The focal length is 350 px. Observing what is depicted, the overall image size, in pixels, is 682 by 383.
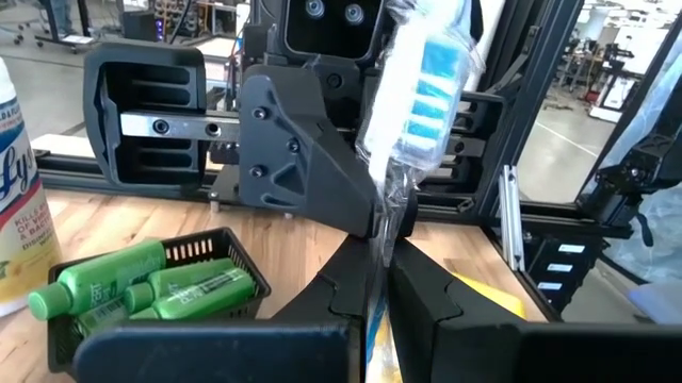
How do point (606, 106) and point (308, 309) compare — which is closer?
point (308, 309)

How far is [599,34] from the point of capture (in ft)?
14.038

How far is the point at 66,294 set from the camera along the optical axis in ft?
0.817

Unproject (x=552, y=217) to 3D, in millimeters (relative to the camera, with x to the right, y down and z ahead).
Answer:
(359, 40, 589)

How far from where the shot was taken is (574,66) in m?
4.526

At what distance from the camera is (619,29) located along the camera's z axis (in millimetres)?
4127

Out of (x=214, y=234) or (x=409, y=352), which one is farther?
(x=214, y=234)

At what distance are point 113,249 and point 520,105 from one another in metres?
0.545

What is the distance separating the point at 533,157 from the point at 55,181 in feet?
11.452

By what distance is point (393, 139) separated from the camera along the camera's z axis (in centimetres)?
9.8

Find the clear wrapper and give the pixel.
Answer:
(418, 89)

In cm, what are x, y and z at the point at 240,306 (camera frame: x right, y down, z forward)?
(-8.8, 9.6, 29.4)

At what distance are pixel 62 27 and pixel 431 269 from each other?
6.240 metres

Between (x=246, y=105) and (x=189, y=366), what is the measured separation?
111mm

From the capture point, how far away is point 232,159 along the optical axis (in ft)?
0.519

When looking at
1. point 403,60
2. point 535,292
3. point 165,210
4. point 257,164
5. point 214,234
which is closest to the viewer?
point 403,60

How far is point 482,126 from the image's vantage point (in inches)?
7.38

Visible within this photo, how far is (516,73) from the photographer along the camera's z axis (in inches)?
17.74
